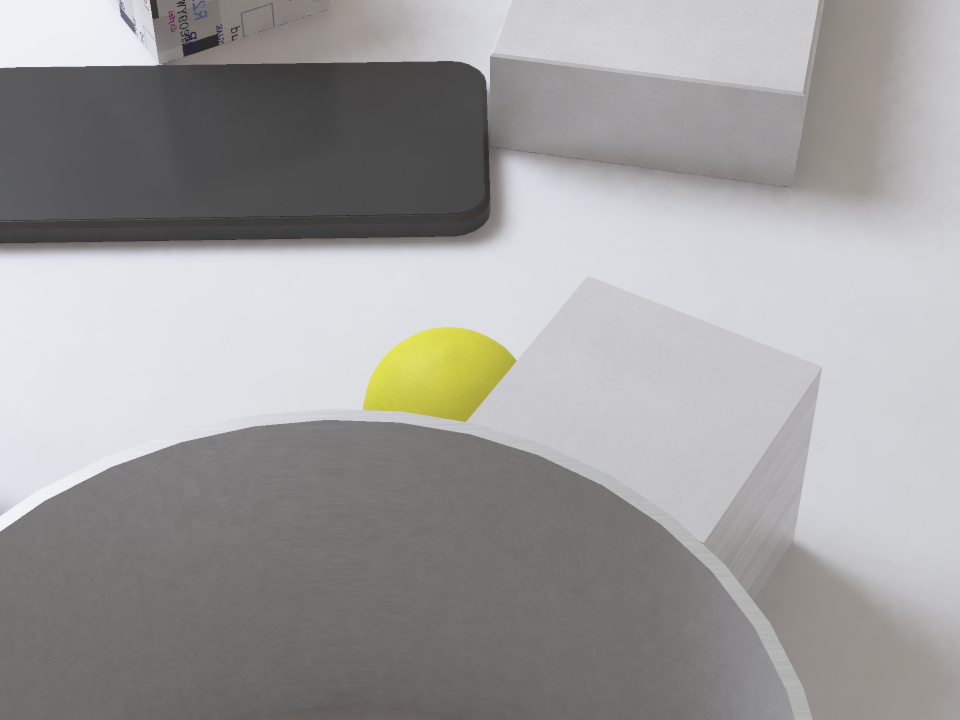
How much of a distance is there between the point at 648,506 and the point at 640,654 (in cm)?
4.0

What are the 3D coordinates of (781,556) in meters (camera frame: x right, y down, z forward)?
(0.074, 0.048, 0.481)

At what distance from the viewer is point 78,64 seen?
2.068ft

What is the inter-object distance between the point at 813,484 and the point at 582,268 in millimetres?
100

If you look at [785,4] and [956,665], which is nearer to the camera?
[956,665]

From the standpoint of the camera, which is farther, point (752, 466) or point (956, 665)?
point (956, 665)

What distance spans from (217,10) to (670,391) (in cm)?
25.6

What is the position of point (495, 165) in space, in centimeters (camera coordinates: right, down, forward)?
(0.5, -5.9, 59.3)

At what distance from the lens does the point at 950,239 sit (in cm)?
56.7

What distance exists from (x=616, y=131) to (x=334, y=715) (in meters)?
0.215

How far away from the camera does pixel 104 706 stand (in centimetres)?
41.6

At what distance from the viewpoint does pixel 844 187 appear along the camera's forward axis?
58.4 cm

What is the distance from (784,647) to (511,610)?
8.4 centimetres

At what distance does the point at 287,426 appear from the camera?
1.265ft

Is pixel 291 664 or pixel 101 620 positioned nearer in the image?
pixel 101 620

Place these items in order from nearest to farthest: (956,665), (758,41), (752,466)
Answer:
(752,466) → (956,665) → (758,41)

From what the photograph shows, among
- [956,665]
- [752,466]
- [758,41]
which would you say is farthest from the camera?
[758,41]

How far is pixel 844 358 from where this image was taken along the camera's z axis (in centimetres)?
53.3

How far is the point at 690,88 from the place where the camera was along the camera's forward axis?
56.7cm

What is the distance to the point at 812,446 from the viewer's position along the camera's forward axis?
51.0 centimetres

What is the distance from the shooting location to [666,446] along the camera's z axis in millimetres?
427

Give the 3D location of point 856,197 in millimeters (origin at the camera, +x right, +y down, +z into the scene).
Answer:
(111, -48, 581)
